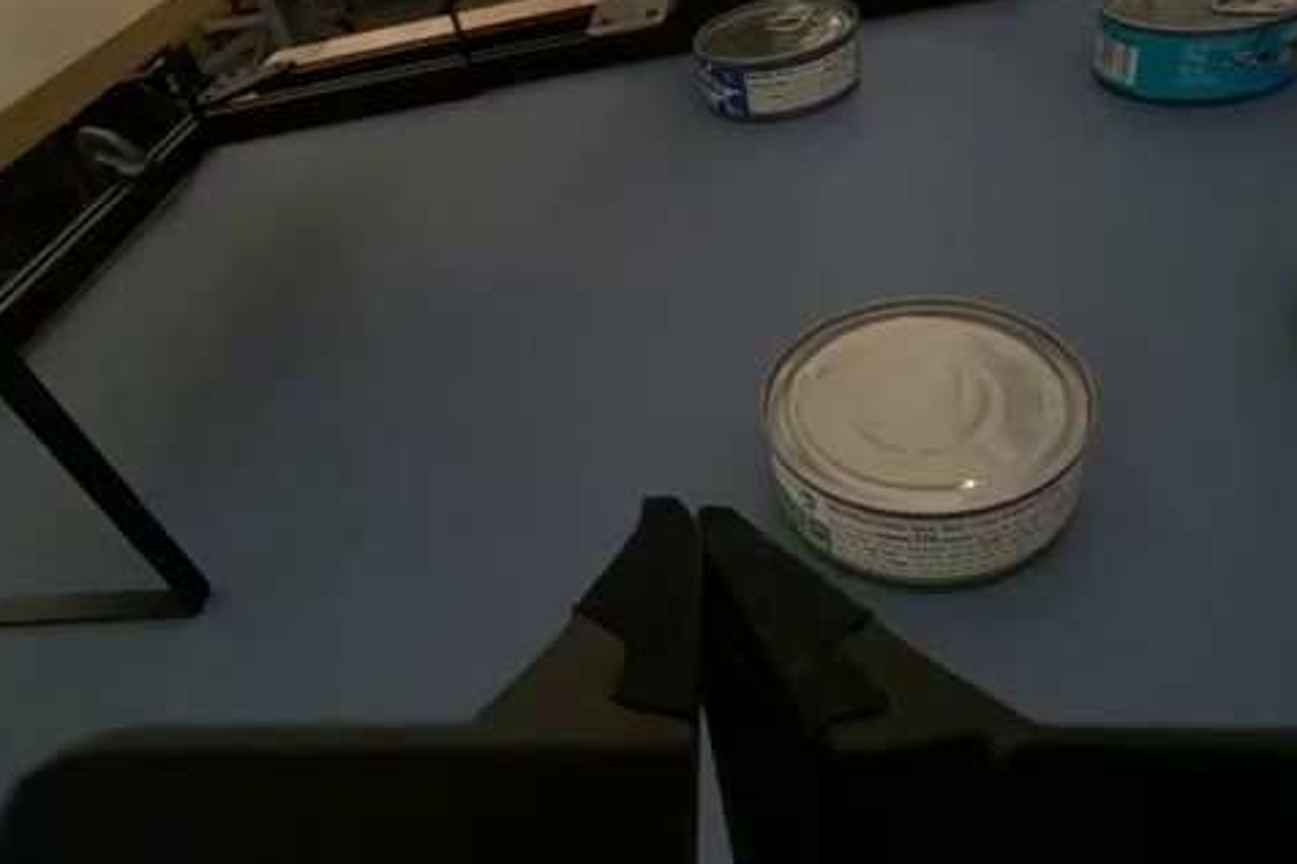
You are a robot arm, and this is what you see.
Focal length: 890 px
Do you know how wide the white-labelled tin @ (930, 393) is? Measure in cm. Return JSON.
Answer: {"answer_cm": 7.8}
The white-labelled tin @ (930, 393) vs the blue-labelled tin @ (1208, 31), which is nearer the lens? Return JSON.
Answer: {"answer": "white-labelled tin"}
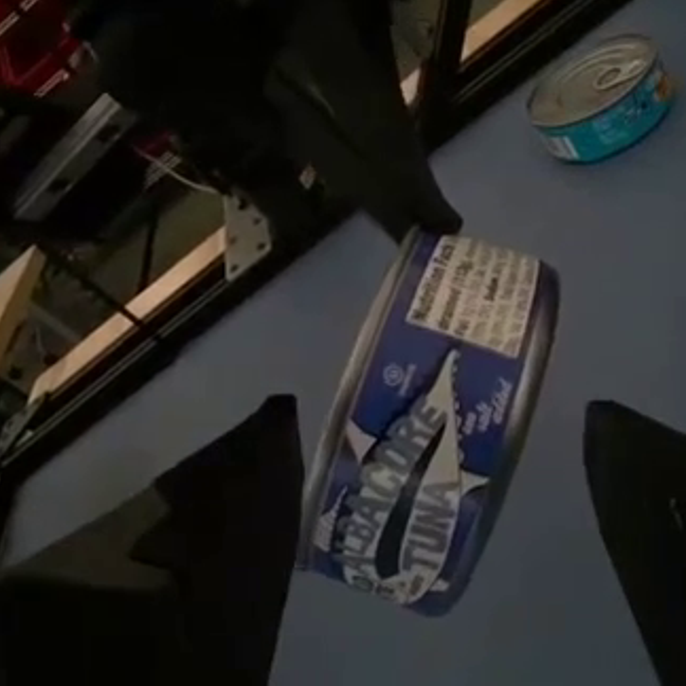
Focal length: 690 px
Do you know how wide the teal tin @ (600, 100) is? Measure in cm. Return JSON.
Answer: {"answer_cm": 7.8}
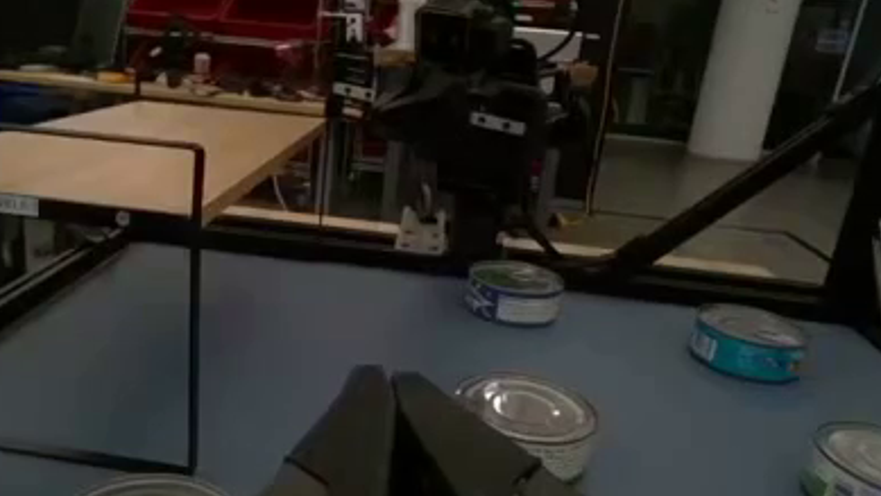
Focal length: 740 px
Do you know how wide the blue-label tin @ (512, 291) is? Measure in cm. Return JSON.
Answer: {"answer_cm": 8.0}
